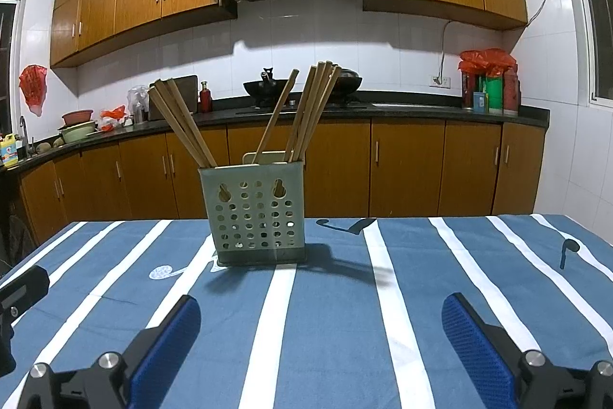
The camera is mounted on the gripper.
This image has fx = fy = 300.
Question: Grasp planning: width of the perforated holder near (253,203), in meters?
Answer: Somewhere near 0.129 m.

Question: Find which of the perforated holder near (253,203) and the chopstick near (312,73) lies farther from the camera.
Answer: The perforated holder, it's more distant.

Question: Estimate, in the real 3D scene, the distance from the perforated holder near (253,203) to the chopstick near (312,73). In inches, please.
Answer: My estimate is 6.9 in.

